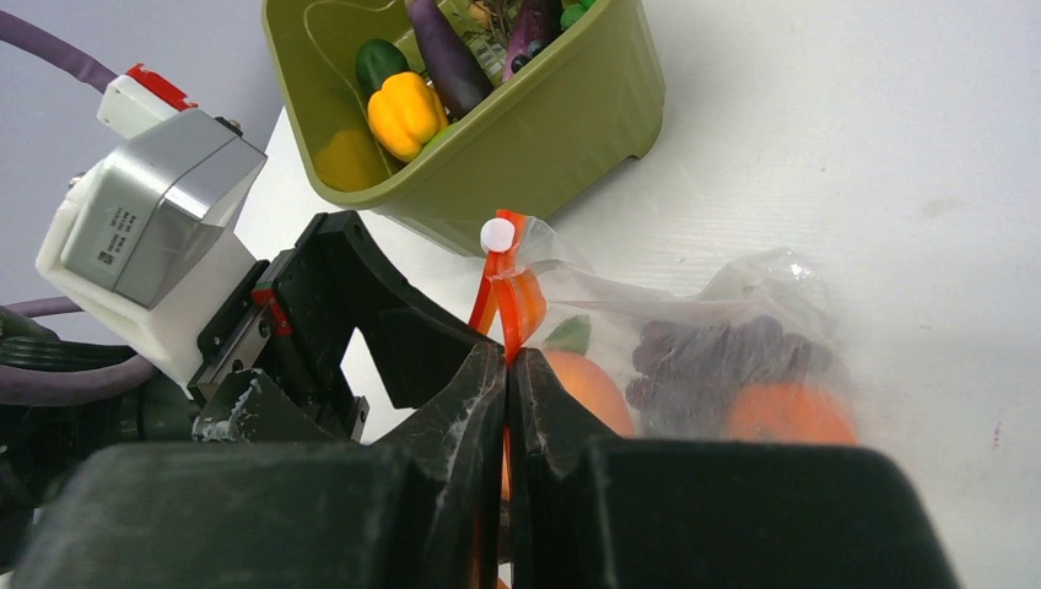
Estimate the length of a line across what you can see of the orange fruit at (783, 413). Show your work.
Real span ≈ 7.0 cm
Edge pixels: (730, 412), (848, 415)
Apparent span = √((848 − 730)² + (415 − 412)²) = 118 px
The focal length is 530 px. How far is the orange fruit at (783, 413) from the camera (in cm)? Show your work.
Depth = focal length × real span ÷ apparent span = 530 × 7.0 ÷ 118 = 31.4 cm
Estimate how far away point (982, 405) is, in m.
0.293
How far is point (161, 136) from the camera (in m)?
0.130
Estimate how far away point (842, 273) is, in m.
0.348
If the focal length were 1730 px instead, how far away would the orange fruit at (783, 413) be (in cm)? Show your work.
Depth = focal length × real span ÷ apparent span = 1730 × 7.0 ÷ 118 = 102.6 cm
